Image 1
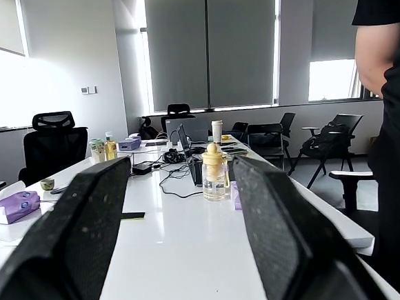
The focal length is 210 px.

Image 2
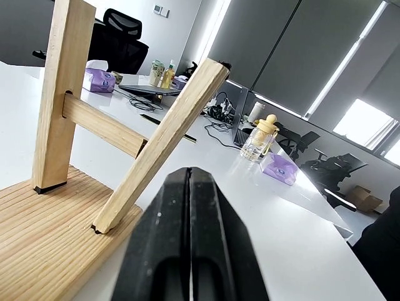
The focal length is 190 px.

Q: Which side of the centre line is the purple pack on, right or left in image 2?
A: right
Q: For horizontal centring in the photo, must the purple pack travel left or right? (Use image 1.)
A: right
